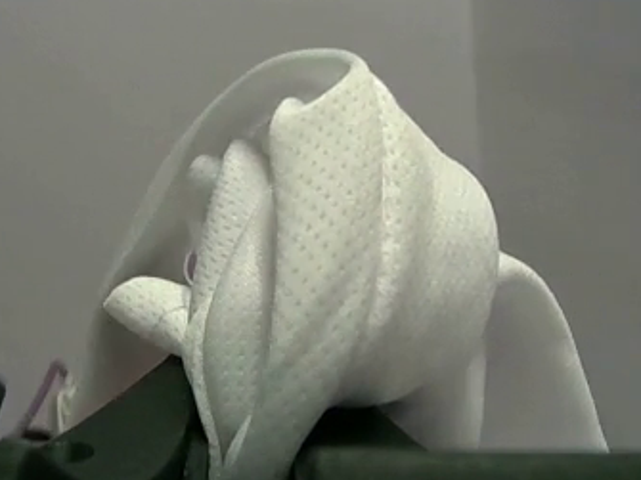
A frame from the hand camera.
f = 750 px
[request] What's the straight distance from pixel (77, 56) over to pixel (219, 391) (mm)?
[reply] 785 mm.
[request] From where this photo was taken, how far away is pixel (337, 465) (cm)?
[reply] 3.7 cm.
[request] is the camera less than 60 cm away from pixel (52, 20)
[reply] No.
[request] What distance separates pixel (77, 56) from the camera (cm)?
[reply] 80.1 cm.
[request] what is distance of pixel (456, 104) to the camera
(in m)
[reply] 0.920 m.
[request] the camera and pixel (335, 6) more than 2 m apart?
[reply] No.
